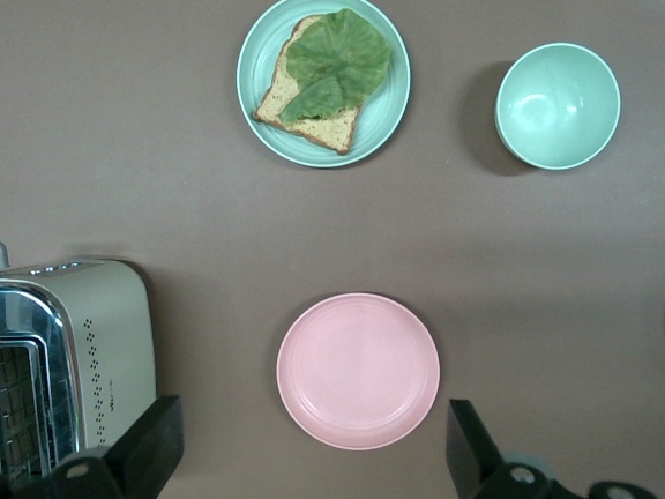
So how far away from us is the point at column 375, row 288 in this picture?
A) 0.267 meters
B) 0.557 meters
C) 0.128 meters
B
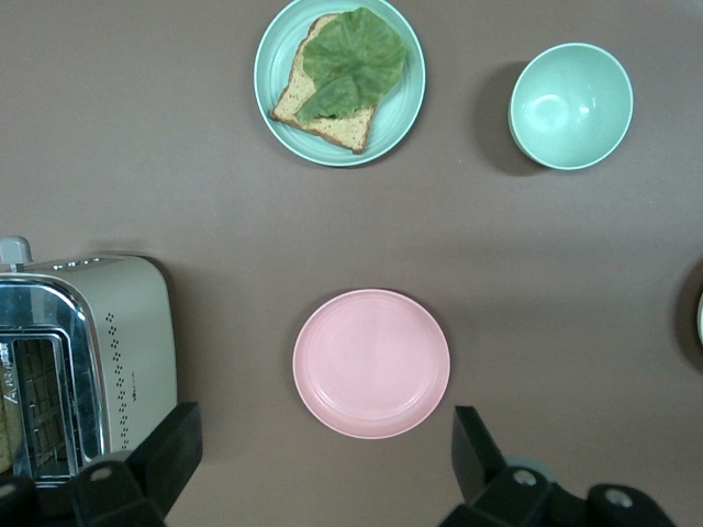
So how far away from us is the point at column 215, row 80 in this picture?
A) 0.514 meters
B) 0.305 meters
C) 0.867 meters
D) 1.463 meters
A
